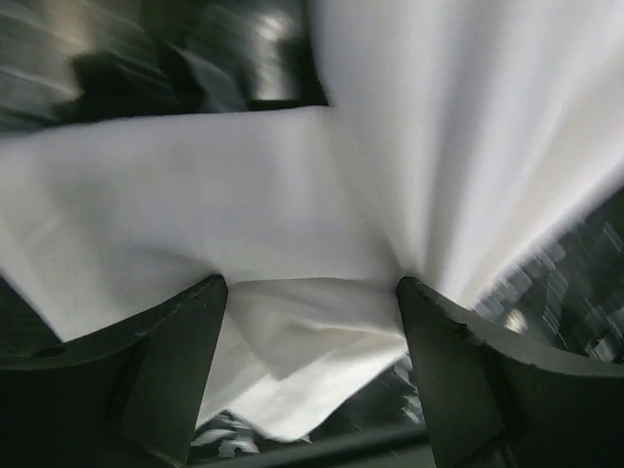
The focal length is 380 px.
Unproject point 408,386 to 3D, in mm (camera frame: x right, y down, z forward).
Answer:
(60, 94, 240)

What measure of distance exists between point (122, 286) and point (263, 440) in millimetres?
142

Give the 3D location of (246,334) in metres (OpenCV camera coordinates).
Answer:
(-0.030, 0.043, 0.167)

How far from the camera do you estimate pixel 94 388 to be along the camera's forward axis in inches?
2.50

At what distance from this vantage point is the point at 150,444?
8.6cm

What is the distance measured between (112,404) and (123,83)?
0.083m

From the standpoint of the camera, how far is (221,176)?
0.406 feet

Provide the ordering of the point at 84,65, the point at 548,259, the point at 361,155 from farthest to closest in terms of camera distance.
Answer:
the point at 548,259, the point at 361,155, the point at 84,65

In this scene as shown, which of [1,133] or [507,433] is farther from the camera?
[1,133]

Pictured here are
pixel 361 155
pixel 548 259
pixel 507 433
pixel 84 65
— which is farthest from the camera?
pixel 548 259

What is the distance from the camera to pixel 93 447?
0.220 feet

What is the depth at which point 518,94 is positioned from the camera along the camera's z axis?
122 mm

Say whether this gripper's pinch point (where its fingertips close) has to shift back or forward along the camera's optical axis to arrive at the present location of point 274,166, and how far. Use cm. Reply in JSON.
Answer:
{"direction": "back", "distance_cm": 2.3}

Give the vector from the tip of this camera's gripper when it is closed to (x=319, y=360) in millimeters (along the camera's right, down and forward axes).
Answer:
(5, 37, 25)

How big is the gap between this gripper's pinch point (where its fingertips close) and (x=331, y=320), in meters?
0.023

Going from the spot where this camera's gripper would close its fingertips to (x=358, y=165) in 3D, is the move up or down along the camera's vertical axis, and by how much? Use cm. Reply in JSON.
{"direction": "up", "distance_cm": 4.5}

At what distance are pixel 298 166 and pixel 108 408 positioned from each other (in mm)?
87

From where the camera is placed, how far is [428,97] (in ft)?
0.400

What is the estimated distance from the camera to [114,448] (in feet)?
0.239

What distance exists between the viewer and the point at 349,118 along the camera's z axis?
12.5 centimetres

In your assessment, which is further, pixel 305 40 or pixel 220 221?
pixel 220 221

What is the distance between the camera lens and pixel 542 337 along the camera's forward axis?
25.2 cm

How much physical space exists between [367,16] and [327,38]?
0.042 feet

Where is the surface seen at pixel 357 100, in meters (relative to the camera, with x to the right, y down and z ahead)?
(0.014, -0.044, 0.122)

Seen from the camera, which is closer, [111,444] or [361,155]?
[111,444]

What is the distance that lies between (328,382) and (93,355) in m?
0.133
